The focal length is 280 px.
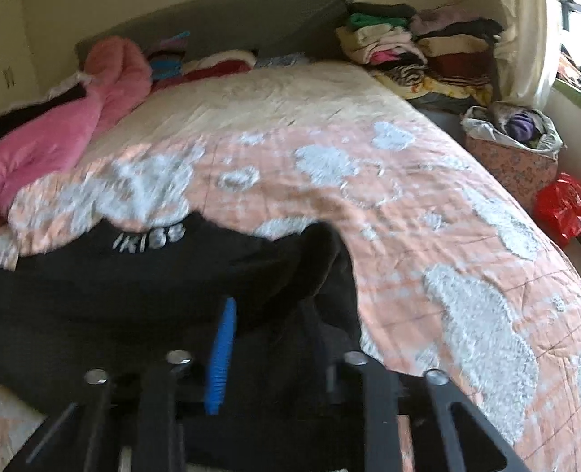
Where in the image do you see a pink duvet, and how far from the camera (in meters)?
[45, 140], 0.474 meters

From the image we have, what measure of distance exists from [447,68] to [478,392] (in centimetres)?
159.9

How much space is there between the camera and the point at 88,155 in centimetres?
62.2

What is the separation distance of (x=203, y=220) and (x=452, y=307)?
266mm

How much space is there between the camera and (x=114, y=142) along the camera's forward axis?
0.68 m

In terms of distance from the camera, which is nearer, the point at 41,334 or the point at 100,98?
the point at 41,334

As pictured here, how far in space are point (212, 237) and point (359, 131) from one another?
15.71 inches

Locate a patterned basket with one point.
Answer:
[511,153]

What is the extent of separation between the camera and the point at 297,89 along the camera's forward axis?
0.87m

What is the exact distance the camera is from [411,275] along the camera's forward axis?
238mm

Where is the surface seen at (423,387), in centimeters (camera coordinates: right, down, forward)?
(3.9, 4.3, 6.4)

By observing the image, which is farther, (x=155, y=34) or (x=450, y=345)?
(x=155, y=34)

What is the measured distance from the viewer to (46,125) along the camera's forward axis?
48.9 centimetres

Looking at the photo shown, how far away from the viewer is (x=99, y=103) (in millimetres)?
718

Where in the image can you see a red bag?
(565, 207)

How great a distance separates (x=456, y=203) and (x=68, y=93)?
1108 mm

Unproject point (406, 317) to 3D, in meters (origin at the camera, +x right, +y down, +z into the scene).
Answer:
(0.096, 0.066, 0.204)

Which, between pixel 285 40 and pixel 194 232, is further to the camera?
pixel 285 40

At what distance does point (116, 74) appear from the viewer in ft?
3.86

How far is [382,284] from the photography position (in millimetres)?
234
